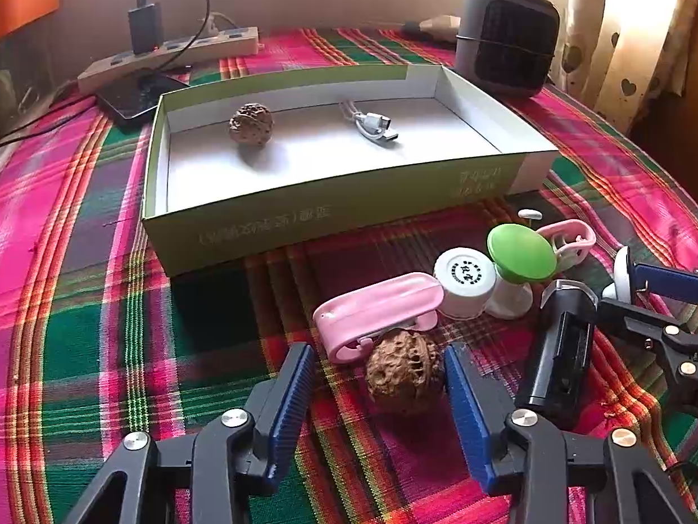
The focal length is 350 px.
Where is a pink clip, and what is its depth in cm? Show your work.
Location: (379, 307)
Edges: (320, 341), (442, 288)
Apparent span = sqrt((442 - 320)^2 + (341 - 288)^2) = 133 px
Actual span: about 4.9 cm
Distance = focal length * actual span / apparent span = 350 * 4.9 / 133 = 12.9 cm
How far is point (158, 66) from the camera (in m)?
0.312
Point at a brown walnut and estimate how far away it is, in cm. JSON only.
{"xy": [405, 378], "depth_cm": 10.6}
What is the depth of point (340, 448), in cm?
10.7
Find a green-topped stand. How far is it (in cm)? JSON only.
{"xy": [520, 256], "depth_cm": 13.7}
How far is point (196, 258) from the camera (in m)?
0.139
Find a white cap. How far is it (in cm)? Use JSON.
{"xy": [464, 279], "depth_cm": 14.0}
